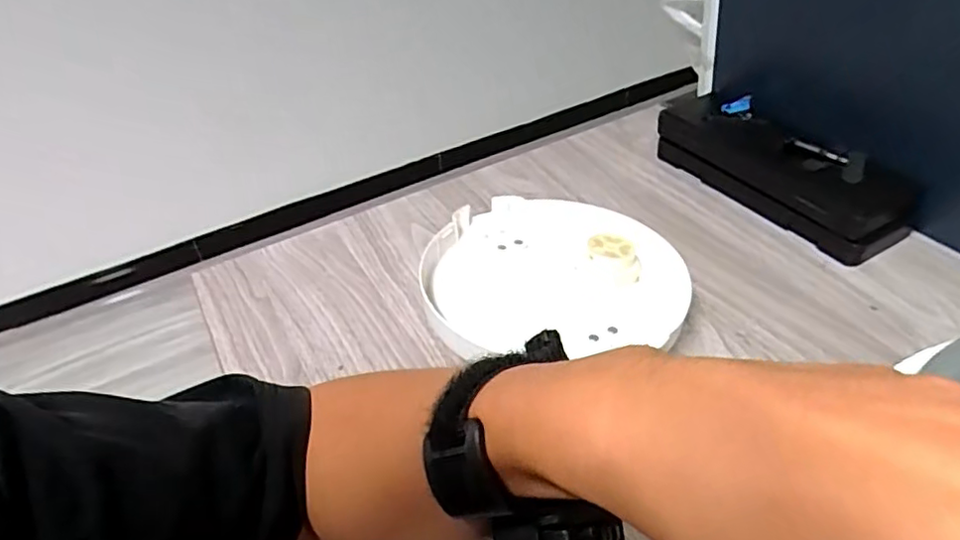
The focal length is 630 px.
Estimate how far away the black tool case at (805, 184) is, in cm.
60.9
